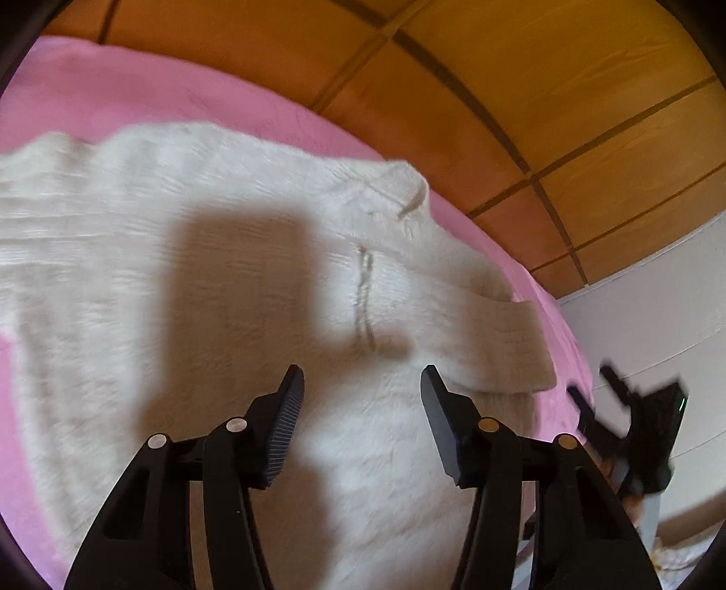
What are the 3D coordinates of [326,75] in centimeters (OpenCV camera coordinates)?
(-4.5, -27.6, 25.2)

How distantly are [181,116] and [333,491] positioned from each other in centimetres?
29.2

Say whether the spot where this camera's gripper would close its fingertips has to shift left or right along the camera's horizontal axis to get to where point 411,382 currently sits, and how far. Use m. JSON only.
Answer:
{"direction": "right", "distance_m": 0.037}

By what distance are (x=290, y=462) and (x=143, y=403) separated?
0.274ft

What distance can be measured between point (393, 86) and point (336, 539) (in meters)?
0.445

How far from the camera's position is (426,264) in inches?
10.86

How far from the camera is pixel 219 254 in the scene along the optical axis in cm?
14.9

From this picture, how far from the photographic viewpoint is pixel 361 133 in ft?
1.109

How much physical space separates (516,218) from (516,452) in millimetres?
575

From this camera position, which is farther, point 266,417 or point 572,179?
point 572,179

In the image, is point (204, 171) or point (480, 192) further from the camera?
point (480, 192)

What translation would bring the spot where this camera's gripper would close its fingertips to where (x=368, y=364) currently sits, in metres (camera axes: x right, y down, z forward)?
(0.004, 0.007, 0.058)

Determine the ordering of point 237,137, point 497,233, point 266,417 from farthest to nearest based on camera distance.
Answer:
point 497,233 > point 237,137 > point 266,417

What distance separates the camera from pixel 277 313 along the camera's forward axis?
0.532 ft

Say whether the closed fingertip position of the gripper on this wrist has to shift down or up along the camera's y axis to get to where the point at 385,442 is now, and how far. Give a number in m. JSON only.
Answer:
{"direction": "down", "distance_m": 0.059}

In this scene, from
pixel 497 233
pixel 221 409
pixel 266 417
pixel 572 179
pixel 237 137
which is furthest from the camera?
pixel 497 233

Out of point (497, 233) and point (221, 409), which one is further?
point (497, 233)

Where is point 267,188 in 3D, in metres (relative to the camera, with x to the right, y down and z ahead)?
(-0.070, -0.084, 0.184)

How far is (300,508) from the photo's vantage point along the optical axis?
12.3 cm

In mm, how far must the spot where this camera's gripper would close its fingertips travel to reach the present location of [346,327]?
62

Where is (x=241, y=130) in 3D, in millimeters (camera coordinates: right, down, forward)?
(-104, -148, 188)

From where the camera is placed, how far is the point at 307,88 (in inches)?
10.45

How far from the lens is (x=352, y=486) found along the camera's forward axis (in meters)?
0.147

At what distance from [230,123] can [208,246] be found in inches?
5.07

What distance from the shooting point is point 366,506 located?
0.477 ft

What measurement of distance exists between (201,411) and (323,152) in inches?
9.97

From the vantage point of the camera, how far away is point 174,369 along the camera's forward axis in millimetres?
112
